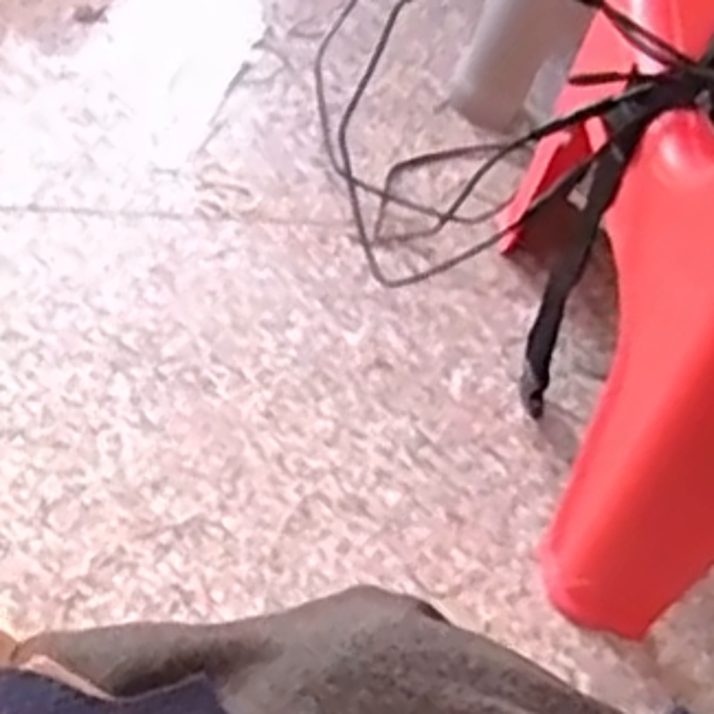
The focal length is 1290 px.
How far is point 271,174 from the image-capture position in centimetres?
118.4

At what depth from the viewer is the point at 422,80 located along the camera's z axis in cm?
128.2

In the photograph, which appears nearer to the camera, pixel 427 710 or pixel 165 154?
pixel 427 710

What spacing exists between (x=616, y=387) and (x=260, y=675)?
41.2cm

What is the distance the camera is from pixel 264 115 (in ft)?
4.036

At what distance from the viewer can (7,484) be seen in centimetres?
96.8

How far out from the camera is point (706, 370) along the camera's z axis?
77.6 cm

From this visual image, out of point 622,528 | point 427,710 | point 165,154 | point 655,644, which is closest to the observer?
point 427,710

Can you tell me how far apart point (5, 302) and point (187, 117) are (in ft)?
0.890

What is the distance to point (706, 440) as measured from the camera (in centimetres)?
80.1

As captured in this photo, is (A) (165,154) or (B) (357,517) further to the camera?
(A) (165,154)

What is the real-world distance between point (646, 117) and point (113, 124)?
56.0 centimetres

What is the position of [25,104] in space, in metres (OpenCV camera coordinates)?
(-0.313, -0.238, 1.210)

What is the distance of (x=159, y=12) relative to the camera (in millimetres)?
1304

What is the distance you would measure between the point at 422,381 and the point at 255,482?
173 mm

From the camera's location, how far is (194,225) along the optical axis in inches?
44.89

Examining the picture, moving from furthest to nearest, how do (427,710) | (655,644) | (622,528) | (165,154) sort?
(165,154) → (655,644) → (622,528) → (427,710)

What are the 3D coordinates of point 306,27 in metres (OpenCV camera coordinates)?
(-0.051, -0.330, 1.311)

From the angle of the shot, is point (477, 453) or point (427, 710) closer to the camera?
point (427, 710)

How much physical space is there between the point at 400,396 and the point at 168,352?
19.3 centimetres

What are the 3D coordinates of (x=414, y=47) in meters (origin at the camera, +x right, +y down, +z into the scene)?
(0.056, -0.307, 1.308)

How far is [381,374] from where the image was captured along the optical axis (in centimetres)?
106.8

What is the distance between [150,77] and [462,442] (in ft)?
1.615
